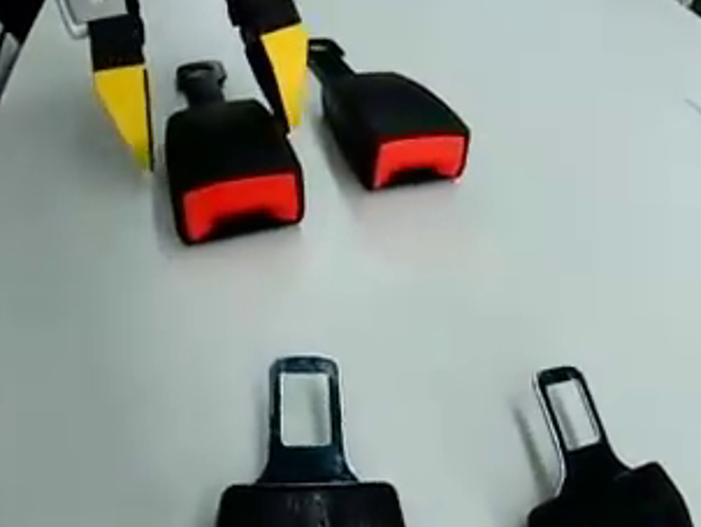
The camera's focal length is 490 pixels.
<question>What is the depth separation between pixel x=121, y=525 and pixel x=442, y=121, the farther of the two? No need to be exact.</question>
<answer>The gap is 4 inches.</answer>
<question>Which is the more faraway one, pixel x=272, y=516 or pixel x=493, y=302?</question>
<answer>Pixel x=493, y=302, it's more distant.</answer>
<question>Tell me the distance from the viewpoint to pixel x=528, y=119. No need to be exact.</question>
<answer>The depth is 12 inches.</answer>
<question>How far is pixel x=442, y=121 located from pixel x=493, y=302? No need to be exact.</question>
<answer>Straight line: 3 inches.</answer>
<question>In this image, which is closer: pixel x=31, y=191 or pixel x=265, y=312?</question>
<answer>Pixel x=265, y=312 is nearer the lens.</answer>
